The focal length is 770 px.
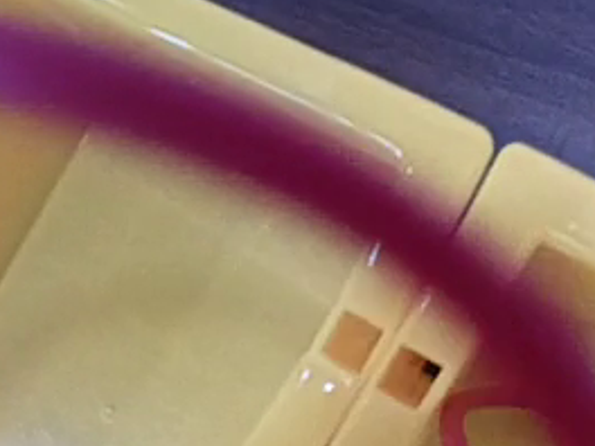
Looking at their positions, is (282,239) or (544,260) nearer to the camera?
(544,260)

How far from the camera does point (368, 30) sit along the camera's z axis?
19.4 cm

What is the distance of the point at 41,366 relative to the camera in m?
0.198

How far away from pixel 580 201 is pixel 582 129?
3.40 inches

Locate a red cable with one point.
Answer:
[143, 100]

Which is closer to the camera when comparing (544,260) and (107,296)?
(544,260)

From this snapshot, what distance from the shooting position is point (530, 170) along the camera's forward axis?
10.0cm

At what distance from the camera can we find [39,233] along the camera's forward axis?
0.671ft

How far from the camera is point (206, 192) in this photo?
19.4cm

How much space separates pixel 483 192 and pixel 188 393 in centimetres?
11.0

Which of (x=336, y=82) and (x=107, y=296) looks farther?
(x=107, y=296)

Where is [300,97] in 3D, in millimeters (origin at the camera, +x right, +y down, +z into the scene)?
(1, -18, 112)

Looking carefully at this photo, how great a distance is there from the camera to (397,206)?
105 millimetres

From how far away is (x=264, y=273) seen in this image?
0.187 meters

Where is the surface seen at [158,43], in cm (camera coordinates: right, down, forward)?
(-2.2, -2.9, 12.0)

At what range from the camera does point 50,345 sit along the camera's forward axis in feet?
0.650

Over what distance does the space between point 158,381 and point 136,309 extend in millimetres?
20

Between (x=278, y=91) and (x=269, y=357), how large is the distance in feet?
0.287
